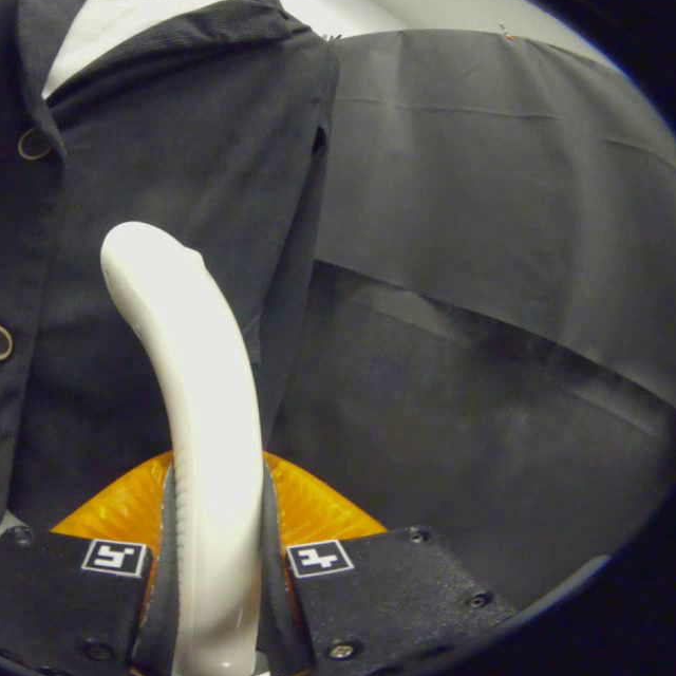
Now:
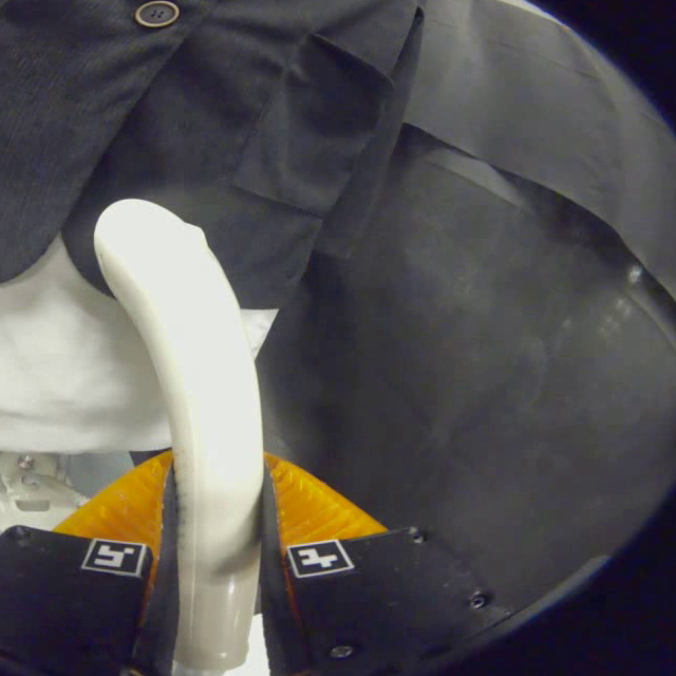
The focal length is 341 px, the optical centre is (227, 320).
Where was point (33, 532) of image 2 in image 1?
on the gripper
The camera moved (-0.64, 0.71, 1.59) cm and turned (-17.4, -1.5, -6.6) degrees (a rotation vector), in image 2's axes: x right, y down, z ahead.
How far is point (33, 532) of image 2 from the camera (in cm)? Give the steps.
Same point in image 1: it moves with the camera, so can't triangulate
Depth by eye ≈ 6.0 cm
